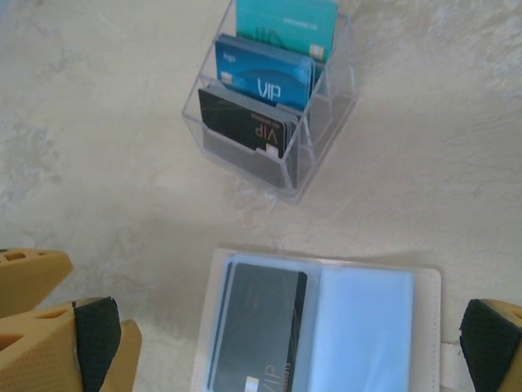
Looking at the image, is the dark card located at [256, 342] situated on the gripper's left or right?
It's left for the dark card located at [256, 342].

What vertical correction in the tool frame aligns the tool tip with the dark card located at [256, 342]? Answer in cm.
It's 12.3 centimeters down in the gripper's frame.

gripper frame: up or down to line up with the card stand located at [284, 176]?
The gripper should go down.

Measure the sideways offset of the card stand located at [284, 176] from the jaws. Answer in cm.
Just about 0.3 centimeters to the left.

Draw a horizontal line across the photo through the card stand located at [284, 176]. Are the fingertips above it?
No.

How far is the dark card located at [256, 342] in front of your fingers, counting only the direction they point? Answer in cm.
9.3 centimeters or so.

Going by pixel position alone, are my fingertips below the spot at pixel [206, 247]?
Yes.

